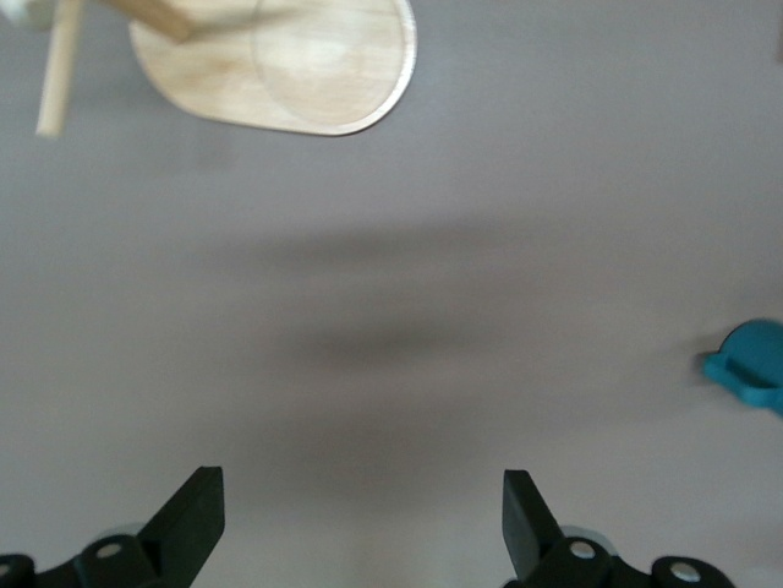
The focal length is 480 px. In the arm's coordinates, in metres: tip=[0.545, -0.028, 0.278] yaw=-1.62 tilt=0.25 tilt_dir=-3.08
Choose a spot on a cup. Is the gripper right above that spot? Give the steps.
Cup: at (749, 377)
Going straight down, the gripper lands at: (373, 265)
Gap right in the image ≈ 0.331 m
Gap up in the image ≈ -0.099 m
Image right, in the arm's axes = (cos(yaw), sin(yaw)) = (cos(-1.62), sin(-1.62)) = (-0.049, -0.999)
Image up, in the arm's axes = (-sin(yaw), cos(yaw)) = (0.999, -0.049)
Move = gap right * image right + gap up * image up = 0.331 * (-0.049, -0.999) + (-0.099) * (0.999, -0.049) = (-0.115, -0.326) m
Target = tip + move = (0.545, -0.028) + (-0.115, -0.326) = (0.430, -0.354) m
Length of the move = sqrt((-0.115)^2 + (-0.326)^2) = 0.346 m
Lined up (within 0.02 m)? 0.346 >= 0.02, so no
